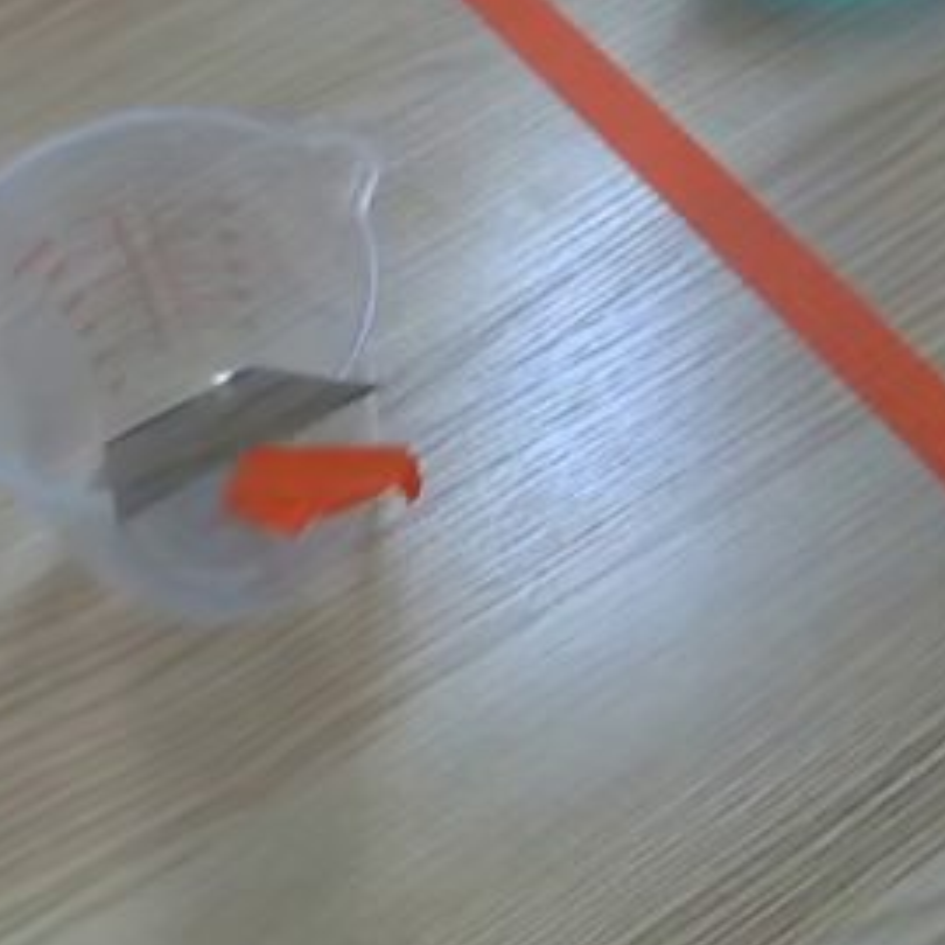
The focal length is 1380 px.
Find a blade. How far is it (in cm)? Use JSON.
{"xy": [260, 407], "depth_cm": 34.8}
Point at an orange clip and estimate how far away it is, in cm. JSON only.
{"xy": [285, 488], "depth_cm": 33.0}
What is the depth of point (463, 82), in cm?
39.6
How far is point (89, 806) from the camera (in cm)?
31.1
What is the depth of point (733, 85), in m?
0.384
